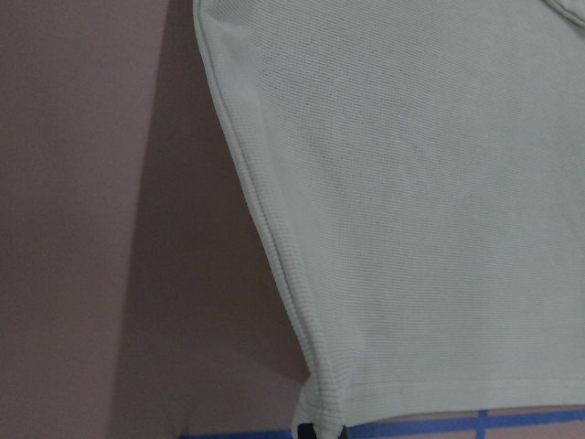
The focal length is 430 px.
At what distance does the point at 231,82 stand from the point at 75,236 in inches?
4.34

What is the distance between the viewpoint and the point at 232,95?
21.7 cm

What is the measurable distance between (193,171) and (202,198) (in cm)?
1.5

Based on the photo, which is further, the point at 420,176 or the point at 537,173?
the point at 537,173

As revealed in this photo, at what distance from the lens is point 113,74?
8.53 inches

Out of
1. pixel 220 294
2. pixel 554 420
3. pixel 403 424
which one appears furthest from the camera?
pixel 554 420

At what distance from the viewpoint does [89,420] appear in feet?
0.683

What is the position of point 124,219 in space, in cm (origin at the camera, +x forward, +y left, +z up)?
(21.8, 8.6, 0.2)

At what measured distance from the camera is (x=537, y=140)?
330 mm

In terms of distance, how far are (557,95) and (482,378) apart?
0.753ft

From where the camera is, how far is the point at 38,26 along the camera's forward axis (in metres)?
0.203

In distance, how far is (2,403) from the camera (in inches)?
7.72

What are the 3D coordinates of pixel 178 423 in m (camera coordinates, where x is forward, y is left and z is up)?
(0.224, 0.060, -0.106)

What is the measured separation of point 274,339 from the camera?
24.5 cm

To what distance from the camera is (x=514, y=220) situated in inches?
12.51

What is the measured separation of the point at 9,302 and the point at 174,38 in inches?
6.11

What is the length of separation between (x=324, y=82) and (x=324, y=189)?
64 millimetres

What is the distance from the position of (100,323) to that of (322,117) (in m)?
0.165

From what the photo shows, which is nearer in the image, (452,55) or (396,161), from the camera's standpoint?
(396,161)

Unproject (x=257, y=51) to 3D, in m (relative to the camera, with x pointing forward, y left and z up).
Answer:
(0.238, 0.020, 0.095)

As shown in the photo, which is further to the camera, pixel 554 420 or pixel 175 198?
pixel 554 420

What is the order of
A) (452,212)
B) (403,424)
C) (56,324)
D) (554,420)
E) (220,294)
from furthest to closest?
(554,420) > (452,212) > (403,424) > (220,294) > (56,324)

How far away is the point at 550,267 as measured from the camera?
333 mm
